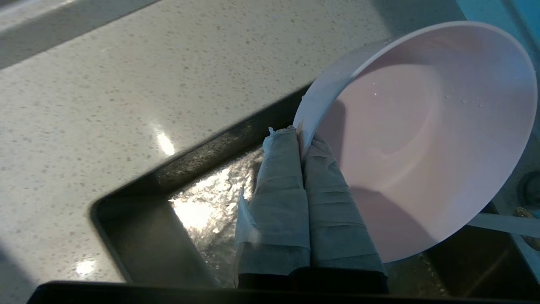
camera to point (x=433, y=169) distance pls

About 0.184 meters.

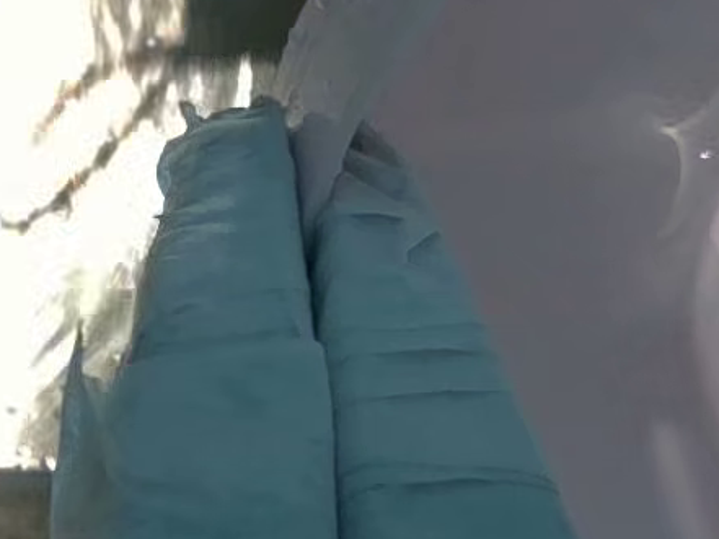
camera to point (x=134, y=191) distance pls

About 0.396 meters.

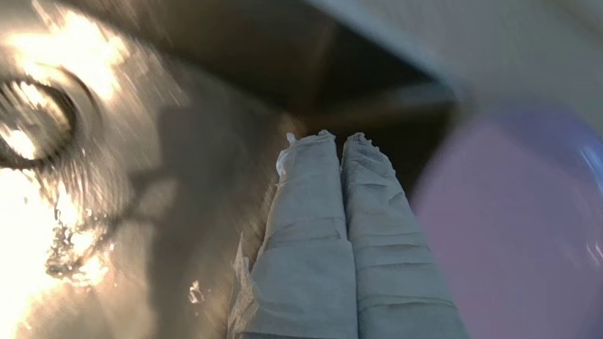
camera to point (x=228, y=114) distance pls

About 0.464 meters.

